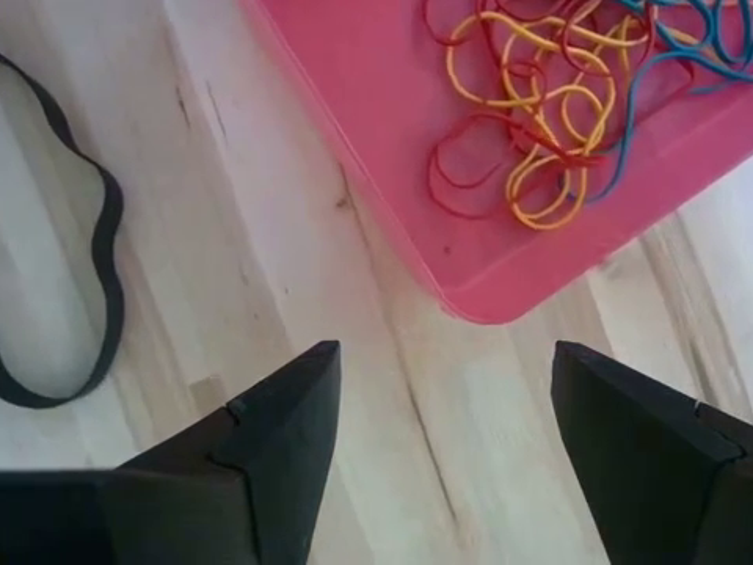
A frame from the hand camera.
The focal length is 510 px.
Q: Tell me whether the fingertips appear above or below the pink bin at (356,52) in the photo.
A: below
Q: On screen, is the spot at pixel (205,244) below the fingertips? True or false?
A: false
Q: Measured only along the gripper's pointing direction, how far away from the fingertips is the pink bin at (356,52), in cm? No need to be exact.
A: 14 centimetres
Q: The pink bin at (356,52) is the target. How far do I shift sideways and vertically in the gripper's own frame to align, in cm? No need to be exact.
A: left: 3 centimetres, up: 7 centimetres
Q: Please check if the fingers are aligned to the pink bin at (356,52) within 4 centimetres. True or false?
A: false
